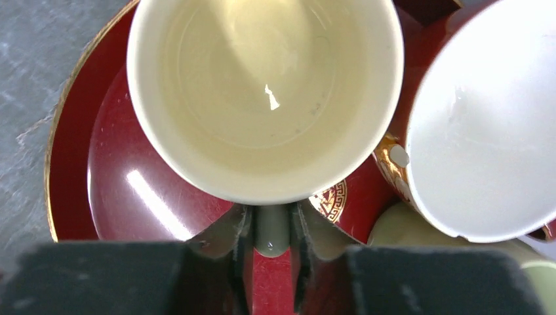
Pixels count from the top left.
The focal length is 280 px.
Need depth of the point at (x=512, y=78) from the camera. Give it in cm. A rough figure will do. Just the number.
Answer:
15
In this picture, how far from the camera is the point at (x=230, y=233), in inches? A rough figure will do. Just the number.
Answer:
3
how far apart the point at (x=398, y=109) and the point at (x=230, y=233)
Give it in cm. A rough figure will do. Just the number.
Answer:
8
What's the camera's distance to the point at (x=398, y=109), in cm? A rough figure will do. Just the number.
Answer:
12
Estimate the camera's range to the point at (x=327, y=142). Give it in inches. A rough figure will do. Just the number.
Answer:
5
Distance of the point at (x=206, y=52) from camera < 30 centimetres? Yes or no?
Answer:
yes
